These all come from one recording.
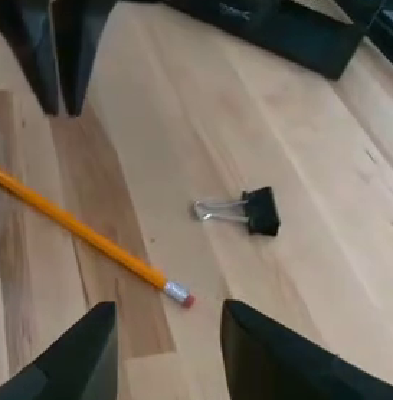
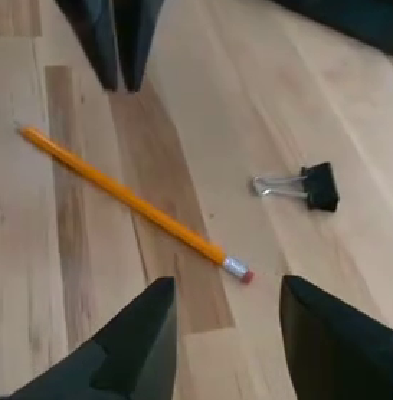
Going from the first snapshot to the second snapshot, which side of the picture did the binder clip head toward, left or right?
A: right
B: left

A

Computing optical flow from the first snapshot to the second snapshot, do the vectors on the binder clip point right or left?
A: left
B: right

B

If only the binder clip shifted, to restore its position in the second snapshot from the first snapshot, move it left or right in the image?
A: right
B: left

A

